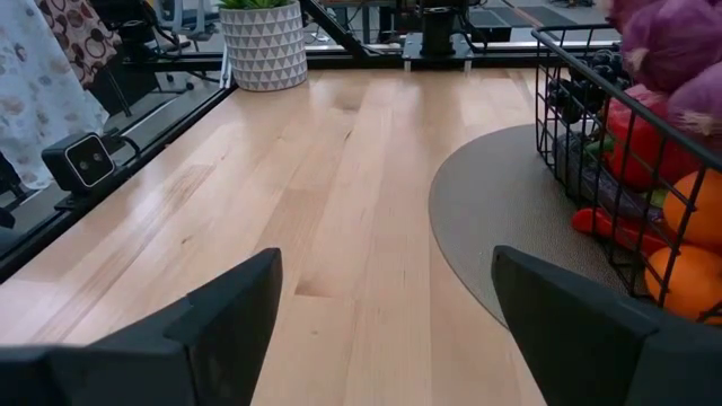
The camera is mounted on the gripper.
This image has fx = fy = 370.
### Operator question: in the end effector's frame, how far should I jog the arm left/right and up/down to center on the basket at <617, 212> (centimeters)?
16.5 cm to the right, 3.7 cm down

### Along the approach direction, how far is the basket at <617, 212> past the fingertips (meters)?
0.134 m

